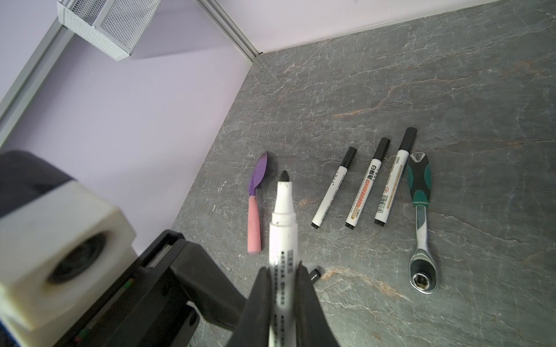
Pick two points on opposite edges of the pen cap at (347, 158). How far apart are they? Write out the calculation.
True span ≈ 3.4 cm
Opposite edges: (344, 167), (353, 147)
Span in pixels = √((353 − 344)² + (167 − 147)²) = 22 px
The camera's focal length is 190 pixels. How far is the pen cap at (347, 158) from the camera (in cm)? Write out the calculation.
Depth = focal length × true span ÷ span in pixels = 190 × 3.4 ÷ 22 = 29.4 cm
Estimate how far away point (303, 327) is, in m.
0.064
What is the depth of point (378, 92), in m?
0.336
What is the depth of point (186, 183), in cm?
62.7
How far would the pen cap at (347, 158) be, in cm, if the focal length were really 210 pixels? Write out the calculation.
Depth = focal length × true span ÷ span in pixels = 210 × 3.4 ÷ 22 = 32.5 cm
